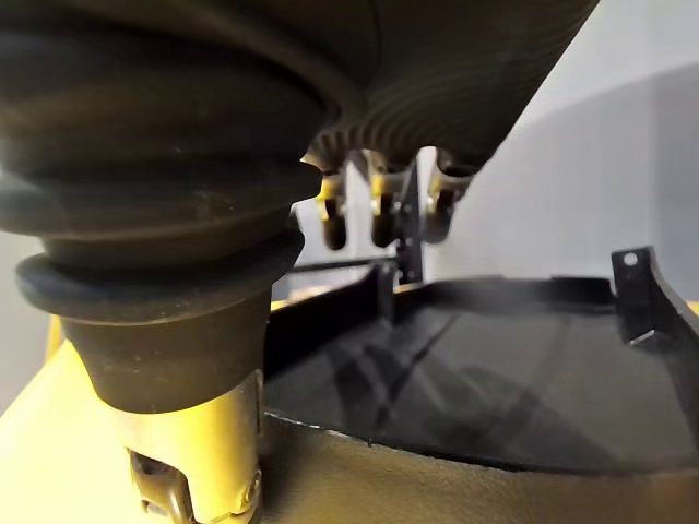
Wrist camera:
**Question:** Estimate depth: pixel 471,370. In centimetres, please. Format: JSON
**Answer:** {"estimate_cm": 17.3}

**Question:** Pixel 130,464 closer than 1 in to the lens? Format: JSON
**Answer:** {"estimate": false}

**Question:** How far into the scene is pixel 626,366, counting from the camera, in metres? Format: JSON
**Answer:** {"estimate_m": 0.152}

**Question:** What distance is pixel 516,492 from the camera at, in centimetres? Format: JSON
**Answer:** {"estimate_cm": 8.2}

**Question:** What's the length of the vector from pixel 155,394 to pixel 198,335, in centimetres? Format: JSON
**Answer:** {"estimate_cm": 1.8}

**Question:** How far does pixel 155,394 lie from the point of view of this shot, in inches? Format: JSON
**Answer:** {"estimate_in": 2.7}

